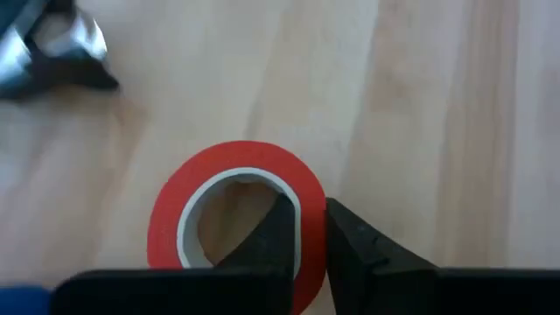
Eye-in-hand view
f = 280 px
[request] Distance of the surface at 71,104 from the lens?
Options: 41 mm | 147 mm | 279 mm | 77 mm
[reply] 147 mm
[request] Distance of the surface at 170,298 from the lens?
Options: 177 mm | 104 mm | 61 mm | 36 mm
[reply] 36 mm
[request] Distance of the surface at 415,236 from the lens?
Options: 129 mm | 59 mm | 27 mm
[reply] 129 mm
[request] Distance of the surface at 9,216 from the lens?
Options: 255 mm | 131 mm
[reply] 131 mm
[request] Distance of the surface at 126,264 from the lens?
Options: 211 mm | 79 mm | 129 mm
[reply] 129 mm
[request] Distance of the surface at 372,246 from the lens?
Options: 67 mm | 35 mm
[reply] 67 mm
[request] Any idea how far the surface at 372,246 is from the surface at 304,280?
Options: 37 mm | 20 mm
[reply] 37 mm
